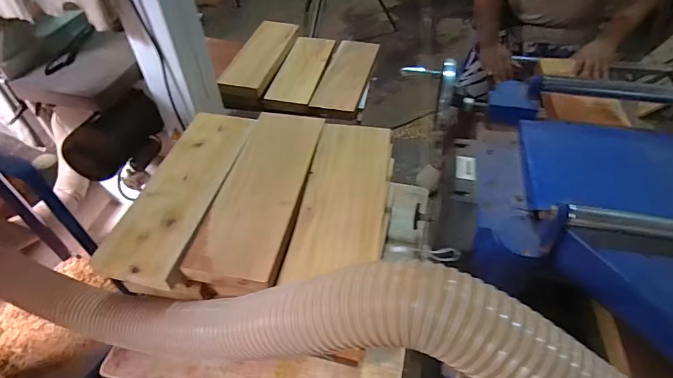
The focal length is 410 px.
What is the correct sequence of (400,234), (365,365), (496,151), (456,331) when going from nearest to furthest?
(456,331)
(496,151)
(365,365)
(400,234)

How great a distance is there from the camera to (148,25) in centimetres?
111.4

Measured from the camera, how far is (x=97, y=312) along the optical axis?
946mm

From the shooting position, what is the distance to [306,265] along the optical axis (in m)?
0.808

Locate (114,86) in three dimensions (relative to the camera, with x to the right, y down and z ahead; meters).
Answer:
(-0.695, -0.322, 1.267)

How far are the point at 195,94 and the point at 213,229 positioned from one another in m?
0.591

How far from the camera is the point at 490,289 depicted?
0.475m

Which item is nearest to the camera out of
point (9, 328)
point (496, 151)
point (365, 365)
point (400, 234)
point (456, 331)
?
point (456, 331)

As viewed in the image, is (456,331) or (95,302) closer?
(456,331)

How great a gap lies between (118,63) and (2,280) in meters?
0.913

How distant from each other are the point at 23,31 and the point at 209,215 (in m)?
0.979

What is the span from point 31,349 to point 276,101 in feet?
4.186

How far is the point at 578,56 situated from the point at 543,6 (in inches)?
10.65

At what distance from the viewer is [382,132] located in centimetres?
105.9

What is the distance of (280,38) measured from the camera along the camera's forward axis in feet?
5.969

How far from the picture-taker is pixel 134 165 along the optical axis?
144.0 centimetres

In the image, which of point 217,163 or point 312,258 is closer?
point 312,258

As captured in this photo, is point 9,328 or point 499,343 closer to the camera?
point 499,343

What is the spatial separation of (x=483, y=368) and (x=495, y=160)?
16.97 inches

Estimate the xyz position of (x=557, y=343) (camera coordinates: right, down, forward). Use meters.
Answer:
(0.250, 0.175, 0.461)

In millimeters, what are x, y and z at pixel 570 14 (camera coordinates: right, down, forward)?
(802, -597, 1405)

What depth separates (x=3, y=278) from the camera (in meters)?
1.032

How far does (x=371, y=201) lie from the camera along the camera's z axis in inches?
35.21
